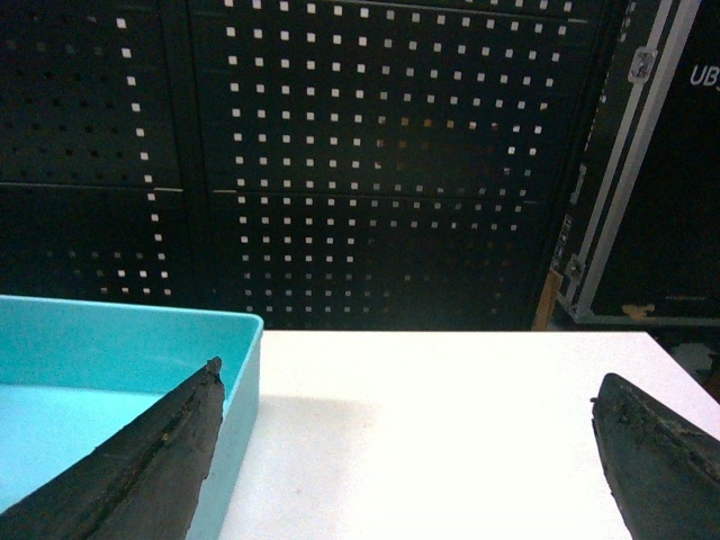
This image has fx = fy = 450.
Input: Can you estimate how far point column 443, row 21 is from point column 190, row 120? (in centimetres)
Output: 40.3
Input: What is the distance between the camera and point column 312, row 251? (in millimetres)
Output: 814
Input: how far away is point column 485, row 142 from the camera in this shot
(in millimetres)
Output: 746
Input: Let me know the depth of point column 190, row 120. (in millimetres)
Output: 684
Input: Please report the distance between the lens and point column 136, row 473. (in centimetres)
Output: 6.9
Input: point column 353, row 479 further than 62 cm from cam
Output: no
